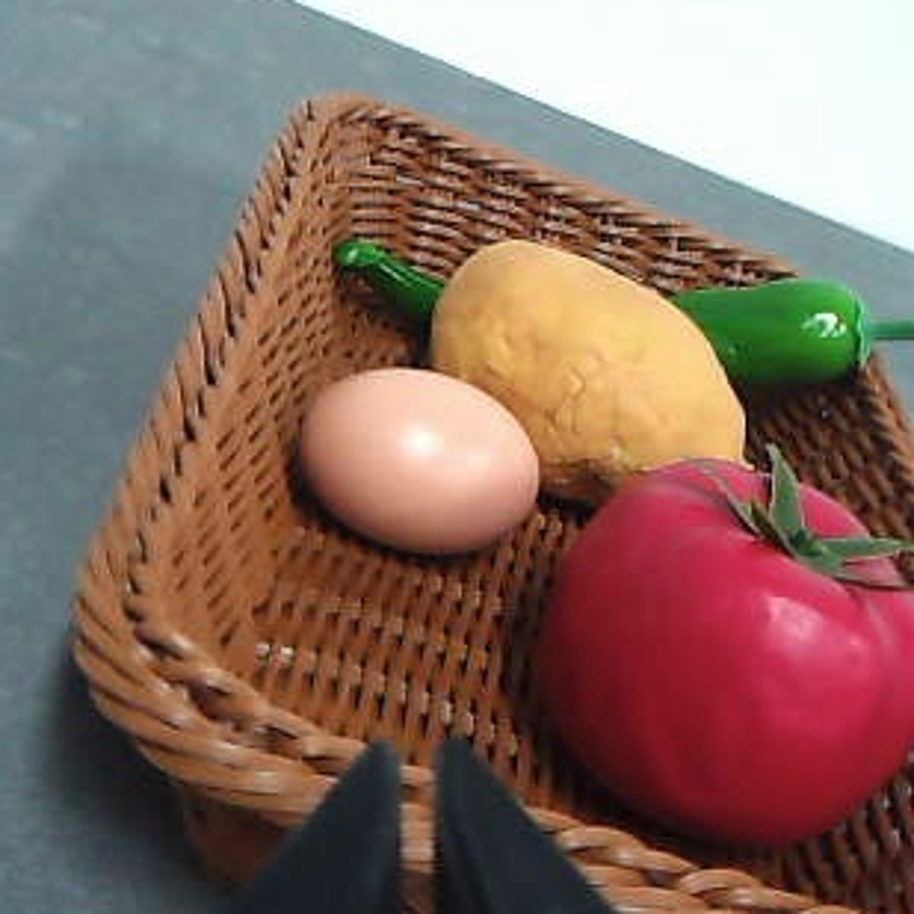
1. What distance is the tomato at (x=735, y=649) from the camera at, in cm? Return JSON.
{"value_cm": 24.8}
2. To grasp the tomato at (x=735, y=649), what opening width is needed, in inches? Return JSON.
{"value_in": 3.0}
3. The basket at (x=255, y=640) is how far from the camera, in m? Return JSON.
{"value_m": 0.288}
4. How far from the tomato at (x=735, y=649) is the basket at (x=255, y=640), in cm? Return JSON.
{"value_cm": 10.2}
